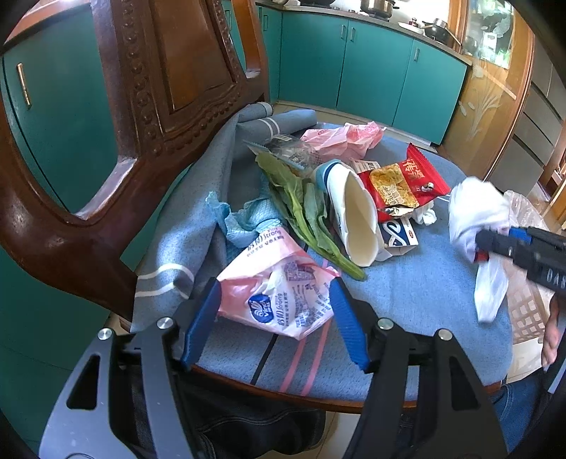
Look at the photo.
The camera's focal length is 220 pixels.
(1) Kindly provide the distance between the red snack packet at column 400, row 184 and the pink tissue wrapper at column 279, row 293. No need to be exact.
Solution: Roughly 16 centimeters
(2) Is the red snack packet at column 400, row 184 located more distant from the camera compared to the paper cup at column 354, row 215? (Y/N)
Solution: Y
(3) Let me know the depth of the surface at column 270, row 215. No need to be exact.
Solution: Roughly 18 centimeters
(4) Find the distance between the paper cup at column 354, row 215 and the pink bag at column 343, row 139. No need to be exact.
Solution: Roughly 11 centimeters
